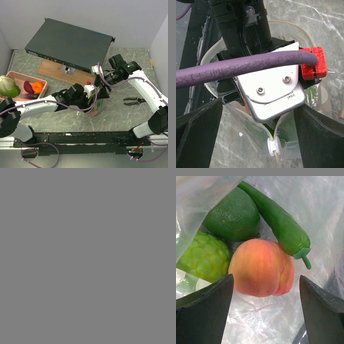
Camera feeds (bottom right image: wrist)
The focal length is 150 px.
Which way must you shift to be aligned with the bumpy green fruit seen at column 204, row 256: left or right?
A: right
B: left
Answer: B: left
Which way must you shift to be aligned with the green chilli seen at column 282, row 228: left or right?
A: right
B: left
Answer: A: right
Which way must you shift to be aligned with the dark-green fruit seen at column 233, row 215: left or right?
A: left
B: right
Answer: A: left
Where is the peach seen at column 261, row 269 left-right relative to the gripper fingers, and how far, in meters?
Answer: left by 0.005 meters
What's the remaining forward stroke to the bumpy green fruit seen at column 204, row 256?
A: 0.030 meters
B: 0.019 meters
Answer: A: 0.030 meters
